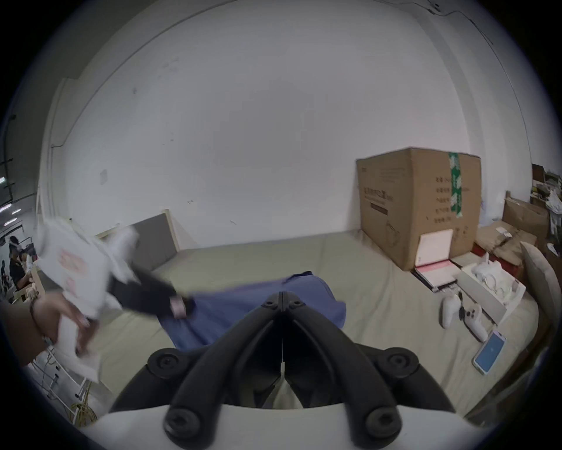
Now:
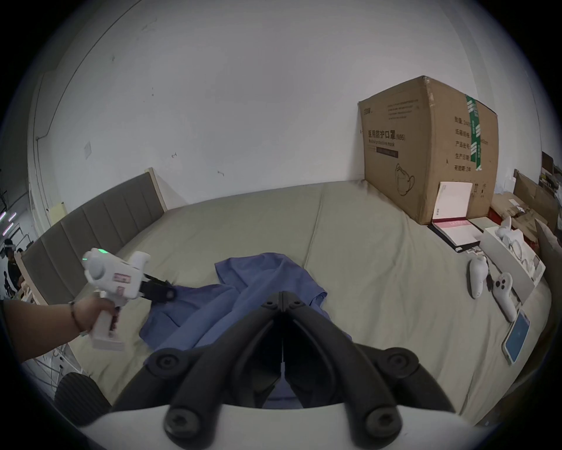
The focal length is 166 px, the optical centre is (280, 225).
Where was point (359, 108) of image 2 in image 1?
[356, 165]
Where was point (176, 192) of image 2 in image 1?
[190, 235]
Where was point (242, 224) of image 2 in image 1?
[255, 273]
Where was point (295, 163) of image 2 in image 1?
[299, 216]
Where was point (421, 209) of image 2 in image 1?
[405, 258]
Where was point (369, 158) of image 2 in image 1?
[365, 210]
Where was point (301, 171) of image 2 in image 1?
[305, 223]
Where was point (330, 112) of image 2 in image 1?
[330, 171]
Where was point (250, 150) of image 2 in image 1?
[260, 204]
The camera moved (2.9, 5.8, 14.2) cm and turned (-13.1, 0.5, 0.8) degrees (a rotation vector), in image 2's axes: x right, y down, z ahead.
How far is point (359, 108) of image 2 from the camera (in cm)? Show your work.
In image 1: (356, 165)
Lens distortion: too large to triangulate
Estimated depth: about 76.1 cm
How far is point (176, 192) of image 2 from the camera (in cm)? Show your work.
In image 1: (190, 235)
Lens distortion: too large to triangulate
Estimated depth: about 109.8 cm
